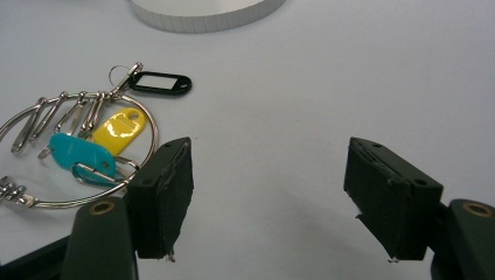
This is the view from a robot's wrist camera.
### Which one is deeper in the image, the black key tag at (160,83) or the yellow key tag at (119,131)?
black key tag

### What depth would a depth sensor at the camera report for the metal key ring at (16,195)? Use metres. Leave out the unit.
0.121

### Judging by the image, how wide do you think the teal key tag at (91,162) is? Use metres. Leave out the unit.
0.022

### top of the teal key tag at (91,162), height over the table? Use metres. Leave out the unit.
0.016

